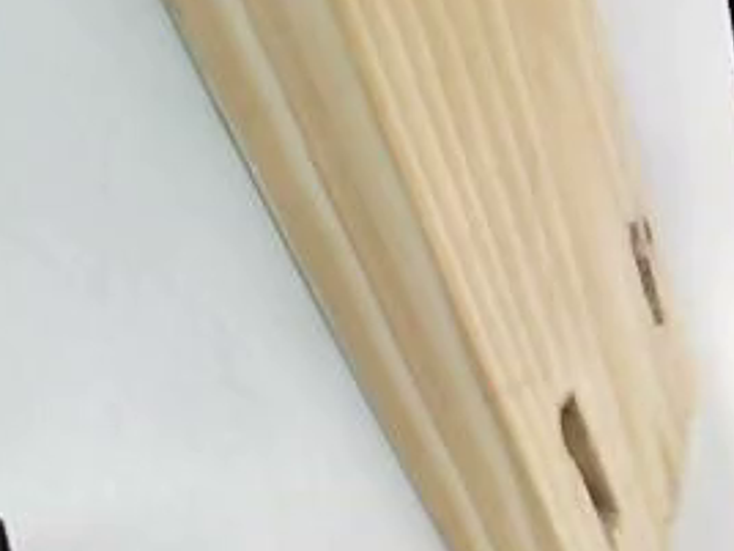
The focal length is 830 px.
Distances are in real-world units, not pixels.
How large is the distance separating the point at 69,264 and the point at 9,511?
0.111ft

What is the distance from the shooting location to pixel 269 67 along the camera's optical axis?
5.69 inches

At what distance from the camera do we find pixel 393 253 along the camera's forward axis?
15.2 cm

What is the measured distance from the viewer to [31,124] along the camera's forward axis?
11.4 centimetres

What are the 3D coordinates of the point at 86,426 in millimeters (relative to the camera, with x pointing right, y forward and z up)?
(-37, 108, -20)

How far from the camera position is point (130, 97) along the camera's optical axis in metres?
0.13

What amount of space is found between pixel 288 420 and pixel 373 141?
4.9cm

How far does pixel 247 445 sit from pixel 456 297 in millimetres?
47

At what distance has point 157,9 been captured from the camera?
0.462 feet

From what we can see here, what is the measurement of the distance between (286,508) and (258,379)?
0.89 inches

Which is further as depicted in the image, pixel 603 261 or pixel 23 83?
pixel 603 261

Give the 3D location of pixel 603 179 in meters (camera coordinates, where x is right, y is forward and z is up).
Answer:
(0.065, 0.241, 0.025)

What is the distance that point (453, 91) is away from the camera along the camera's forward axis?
164 mm

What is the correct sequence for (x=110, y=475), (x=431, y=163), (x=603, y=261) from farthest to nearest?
(x=603, y=261)
(x=431, y=163)
(x=110, y=475)

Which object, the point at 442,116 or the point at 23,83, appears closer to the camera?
the point at 23,83

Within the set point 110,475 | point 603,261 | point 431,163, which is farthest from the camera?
point 603,261

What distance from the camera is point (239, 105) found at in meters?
0.15

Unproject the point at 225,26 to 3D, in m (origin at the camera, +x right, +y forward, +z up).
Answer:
(-0.022, 0.144, 0.038)

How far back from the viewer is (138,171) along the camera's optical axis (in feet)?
0.42

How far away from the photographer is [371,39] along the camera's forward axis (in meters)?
0.14

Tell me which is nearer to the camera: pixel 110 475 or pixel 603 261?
pixel 110 475

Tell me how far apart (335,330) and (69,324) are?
0.197 ft

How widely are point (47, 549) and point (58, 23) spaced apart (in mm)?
70
